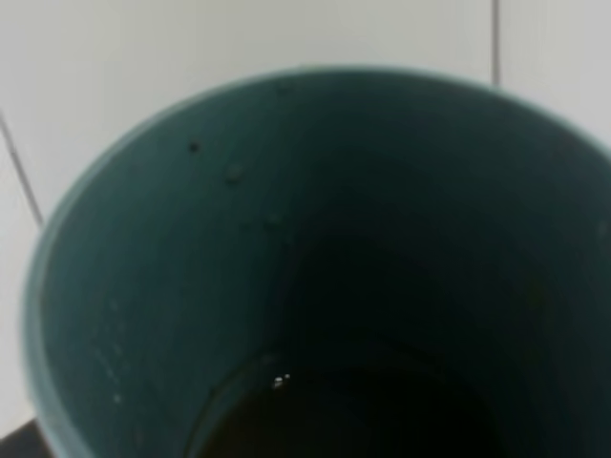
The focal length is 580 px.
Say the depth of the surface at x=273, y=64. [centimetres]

It's about 42.7 centimetres away.

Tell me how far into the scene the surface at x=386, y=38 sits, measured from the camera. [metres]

I'd say 0.420 metres.

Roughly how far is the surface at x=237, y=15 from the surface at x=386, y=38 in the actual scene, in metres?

Somewhere around 0.108 metres.

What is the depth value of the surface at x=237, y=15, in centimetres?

Close to 41.9 centimetres.

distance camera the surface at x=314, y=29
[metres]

Close to 0.419 metres.

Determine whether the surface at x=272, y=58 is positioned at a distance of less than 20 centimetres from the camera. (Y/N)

N

